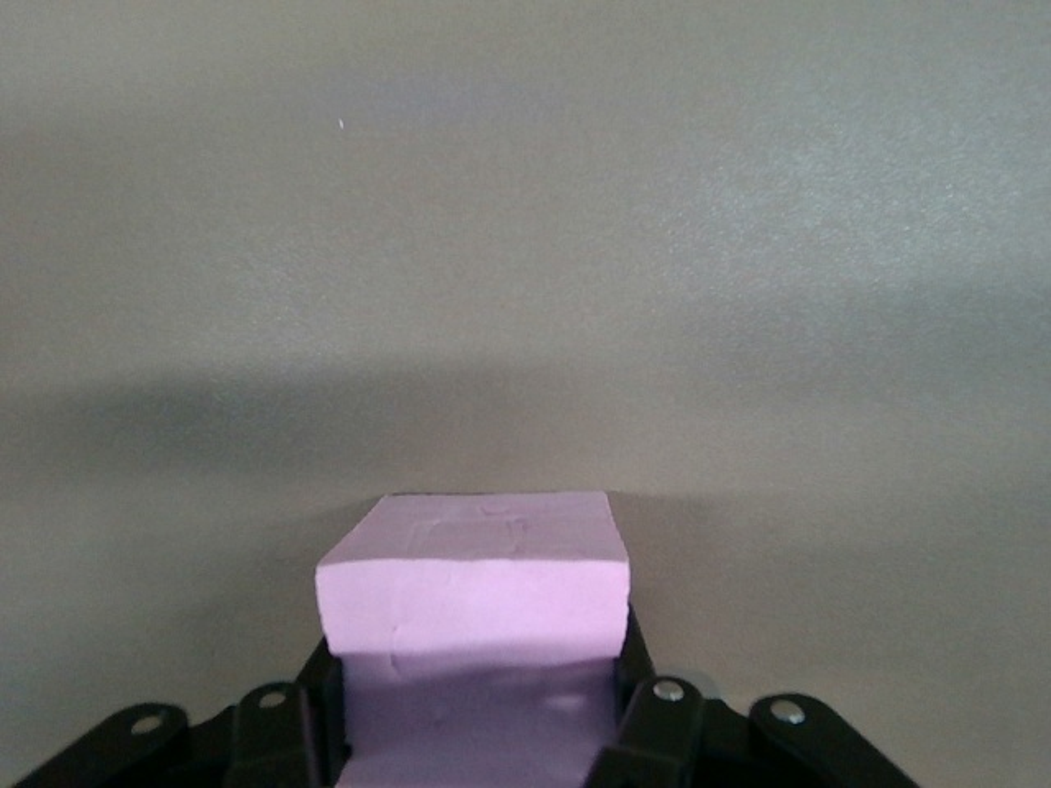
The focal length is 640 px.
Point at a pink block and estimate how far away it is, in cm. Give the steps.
Location: (477, 608)
Edge pixels: (328, 644), (621, 638)
Span in pixels = √((621 - 328)² + (644 - 638)²) = 293 px
Real span ≈ 5.4 cm
Depth = focal length · real span / span in pixels = 640 · 5.4 / 293 = 11.8 cm
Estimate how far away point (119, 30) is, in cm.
17.0
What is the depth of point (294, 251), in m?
0.175
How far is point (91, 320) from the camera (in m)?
0.181
